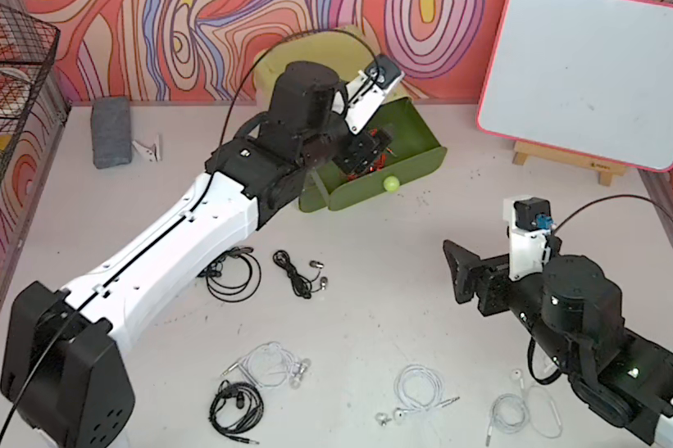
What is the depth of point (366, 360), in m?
0.895
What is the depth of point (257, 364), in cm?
88.7
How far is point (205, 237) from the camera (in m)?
0.524
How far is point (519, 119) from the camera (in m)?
1.064
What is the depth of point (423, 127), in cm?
93.4
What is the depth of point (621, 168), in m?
1.057
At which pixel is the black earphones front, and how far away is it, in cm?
(237, 407), 84.4 cm
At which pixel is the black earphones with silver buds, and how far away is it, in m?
(303, 287), 0.953 m
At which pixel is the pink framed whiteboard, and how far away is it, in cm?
(610, 83), 101.0 cm
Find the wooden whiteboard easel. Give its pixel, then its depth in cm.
(605, 169), 106.8 cm
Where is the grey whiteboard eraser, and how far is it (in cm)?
(110, 117), 116.6 cm
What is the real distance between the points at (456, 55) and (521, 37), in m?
0.176
